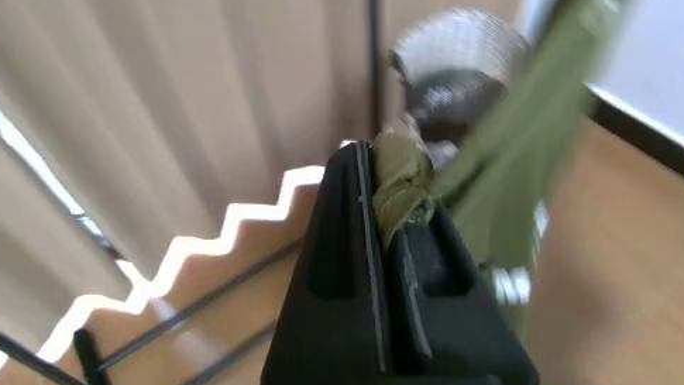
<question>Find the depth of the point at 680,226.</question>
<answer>1206 mm.</answer>
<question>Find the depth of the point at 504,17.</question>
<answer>1344 mm.</answer>
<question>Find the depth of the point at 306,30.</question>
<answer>939 mm.</answer>
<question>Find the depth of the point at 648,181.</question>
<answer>1293 mm.</answer>
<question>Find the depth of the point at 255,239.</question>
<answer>1210 mm.</answer>
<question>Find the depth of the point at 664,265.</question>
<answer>1144 mm.</answer>
